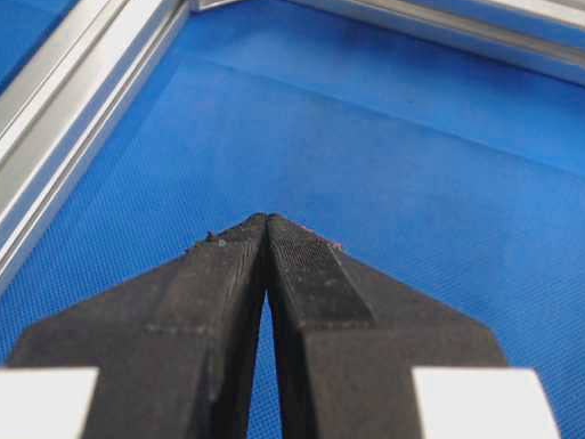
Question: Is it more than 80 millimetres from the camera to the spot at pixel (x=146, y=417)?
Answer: No.

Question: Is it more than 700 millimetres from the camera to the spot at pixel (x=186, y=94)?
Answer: No.

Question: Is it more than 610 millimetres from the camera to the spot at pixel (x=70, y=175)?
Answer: No.

